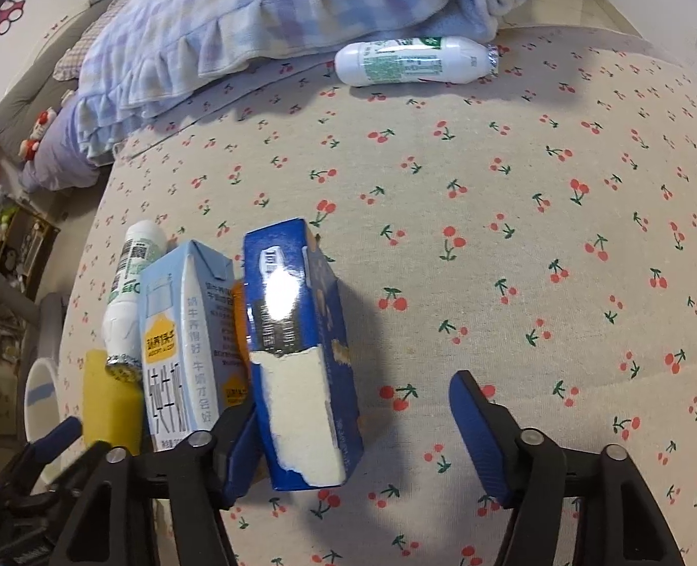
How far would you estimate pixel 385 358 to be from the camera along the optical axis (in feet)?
0.46

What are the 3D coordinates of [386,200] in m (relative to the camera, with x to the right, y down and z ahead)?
(0.021, -0.046, 0.169)

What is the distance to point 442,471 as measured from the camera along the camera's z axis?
0.377 ft

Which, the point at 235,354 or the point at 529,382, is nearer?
the point at 529,382

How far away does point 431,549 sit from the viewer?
101 mm

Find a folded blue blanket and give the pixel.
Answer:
[284,7]

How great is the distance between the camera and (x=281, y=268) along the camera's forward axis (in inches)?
4.01

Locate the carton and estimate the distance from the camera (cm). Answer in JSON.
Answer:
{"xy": [182, 341], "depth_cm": 12.3}

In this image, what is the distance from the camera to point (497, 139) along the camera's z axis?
0.527ft

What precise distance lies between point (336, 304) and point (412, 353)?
0.135 feet

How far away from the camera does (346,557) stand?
0.11m

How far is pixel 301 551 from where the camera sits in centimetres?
11.6

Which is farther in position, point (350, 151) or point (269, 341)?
point (350, 151)

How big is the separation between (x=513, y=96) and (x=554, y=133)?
43mm

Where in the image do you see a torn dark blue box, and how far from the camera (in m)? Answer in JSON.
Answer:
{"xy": [299, 356], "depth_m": 0.091}

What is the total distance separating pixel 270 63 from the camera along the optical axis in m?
0.24

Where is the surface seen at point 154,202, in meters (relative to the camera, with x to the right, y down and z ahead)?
(-0.182, -0.077, 0.245)

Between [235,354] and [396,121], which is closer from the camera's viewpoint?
[235,354]

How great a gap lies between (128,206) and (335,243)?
0.25 m

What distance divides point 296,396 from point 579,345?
125mm
